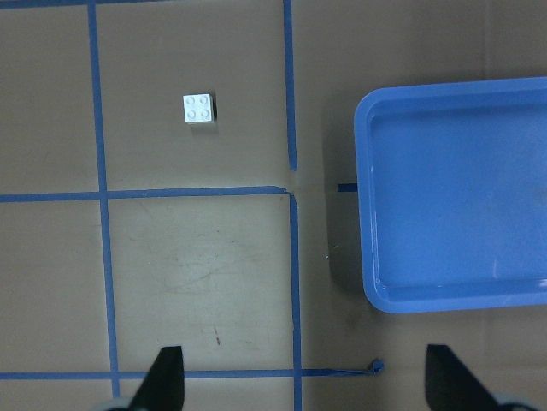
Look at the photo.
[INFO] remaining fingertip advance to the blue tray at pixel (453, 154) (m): 0.343
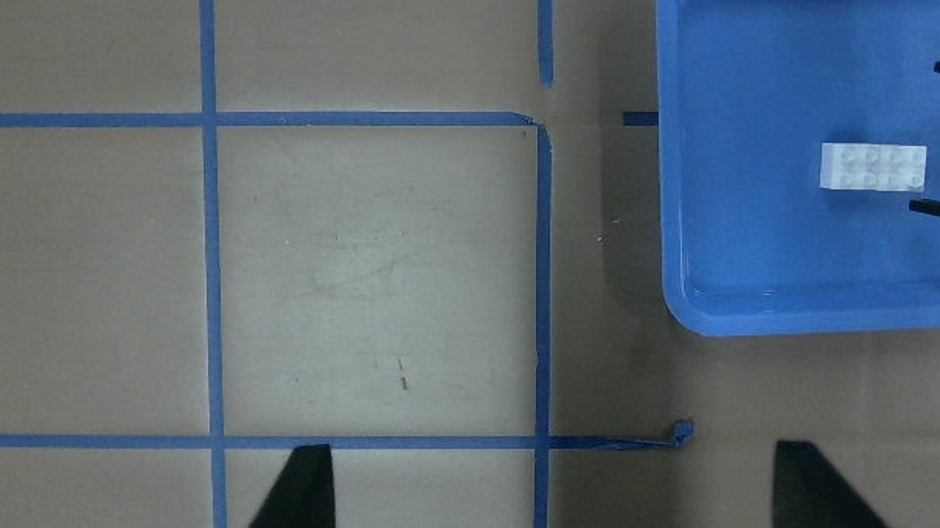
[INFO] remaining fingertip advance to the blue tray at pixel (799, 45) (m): 0.372
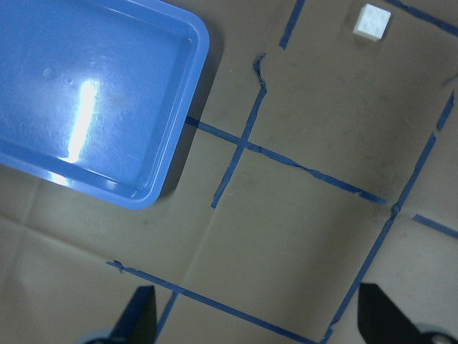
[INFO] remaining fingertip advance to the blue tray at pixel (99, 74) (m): 0.306
